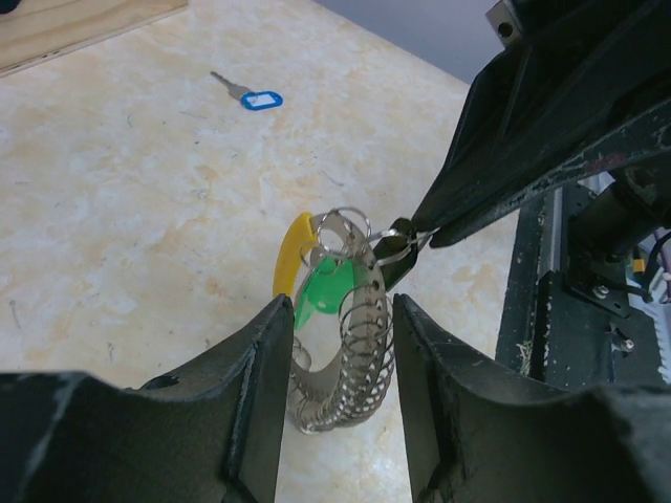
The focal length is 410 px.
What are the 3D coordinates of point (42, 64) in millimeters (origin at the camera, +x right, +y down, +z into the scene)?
(-263, -165, 357)

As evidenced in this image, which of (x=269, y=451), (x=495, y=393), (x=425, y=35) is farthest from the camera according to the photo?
(x=425, y=35)

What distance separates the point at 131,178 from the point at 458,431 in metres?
0.318

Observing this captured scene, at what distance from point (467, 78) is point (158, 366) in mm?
604

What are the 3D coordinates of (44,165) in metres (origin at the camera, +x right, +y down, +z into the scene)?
(-0.216, -0.063, 0.295)

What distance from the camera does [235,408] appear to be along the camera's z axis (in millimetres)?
72

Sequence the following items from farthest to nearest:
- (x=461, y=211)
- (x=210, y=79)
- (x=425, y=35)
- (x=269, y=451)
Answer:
(x=425, y=35)
(x=210, y=79)
(x=461, y=211)
(x=269, y=451)

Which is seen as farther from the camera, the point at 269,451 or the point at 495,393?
the point at 269,451

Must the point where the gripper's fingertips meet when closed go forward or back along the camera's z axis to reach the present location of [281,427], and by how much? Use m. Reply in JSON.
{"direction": "back", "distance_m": 0.026}

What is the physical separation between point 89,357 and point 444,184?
8.35 inches

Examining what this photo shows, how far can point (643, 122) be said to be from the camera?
0.120 meters

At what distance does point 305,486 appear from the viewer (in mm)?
223

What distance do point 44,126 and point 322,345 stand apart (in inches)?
10.81

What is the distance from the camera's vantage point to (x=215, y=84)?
41.9 centimetres

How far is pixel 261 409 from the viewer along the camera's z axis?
9.4cm

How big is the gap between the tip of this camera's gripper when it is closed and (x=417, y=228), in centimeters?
3.8

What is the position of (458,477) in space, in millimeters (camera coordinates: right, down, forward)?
(20, 38, 68)

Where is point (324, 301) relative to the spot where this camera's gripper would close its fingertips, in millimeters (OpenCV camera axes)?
(-8, 1, 22)

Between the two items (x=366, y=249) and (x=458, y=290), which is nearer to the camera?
(x=366, y=249)

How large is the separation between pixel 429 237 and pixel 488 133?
47 mm

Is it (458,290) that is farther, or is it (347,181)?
(347,181)

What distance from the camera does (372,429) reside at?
254 millimetres

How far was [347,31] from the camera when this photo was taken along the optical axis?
60.1 centimetres

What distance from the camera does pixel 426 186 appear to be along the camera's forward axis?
42.7 cm

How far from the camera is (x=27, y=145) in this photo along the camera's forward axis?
0.301 meters

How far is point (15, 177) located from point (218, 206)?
0.450 feet

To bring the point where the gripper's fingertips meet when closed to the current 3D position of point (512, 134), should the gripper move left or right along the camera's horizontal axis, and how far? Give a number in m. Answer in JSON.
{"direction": "right", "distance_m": 0.057}
